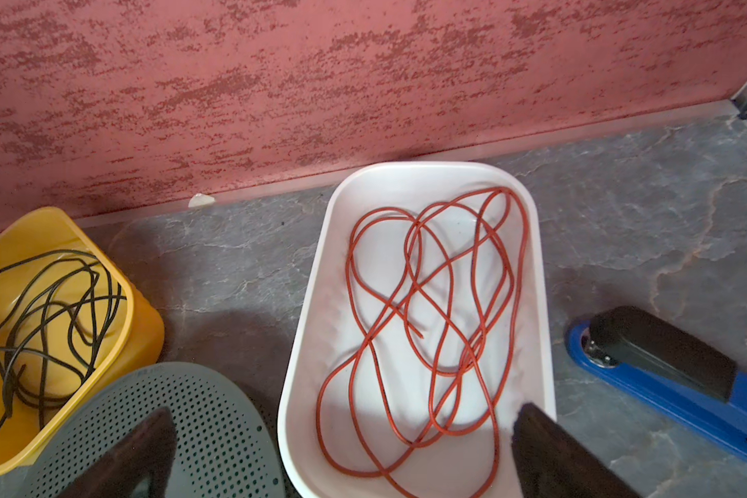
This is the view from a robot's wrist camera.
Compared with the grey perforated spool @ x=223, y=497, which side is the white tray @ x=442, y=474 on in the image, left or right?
right
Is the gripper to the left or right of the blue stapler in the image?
left
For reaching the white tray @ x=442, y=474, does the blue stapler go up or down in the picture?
down
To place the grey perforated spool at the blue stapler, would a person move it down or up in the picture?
up
